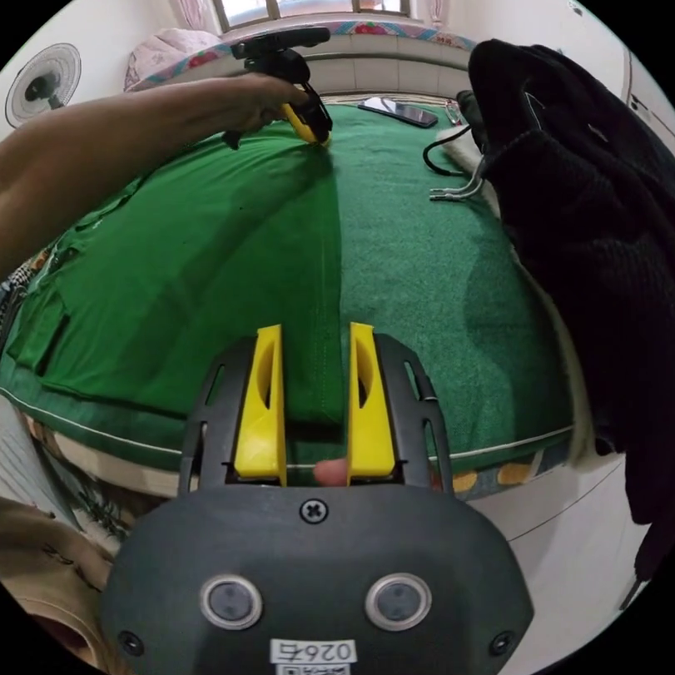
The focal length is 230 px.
Guess how far the spot at column 167, row 285 is from the lens. Reply in plain English.
The camera is separated from the spot at column 167, row 285 by 27.8 centimetres.
What depth would a depth sensor at the camera report for the spot at column 486, row 486? Reply in plain English.
Looking through the camera, the spot at column 486, row 486 is about 18.8 centimetres away.
How much distance lies between the spot at column 489, row 469 and the green polo shirt at column 195, row 236, point to point? Reply in plain English. Answer "missing" if you can't see it.
Measured point to point, the spot at column 489, row 469 and the green polo shirt at column 195, row 236 are 50.3 centimetres apart.
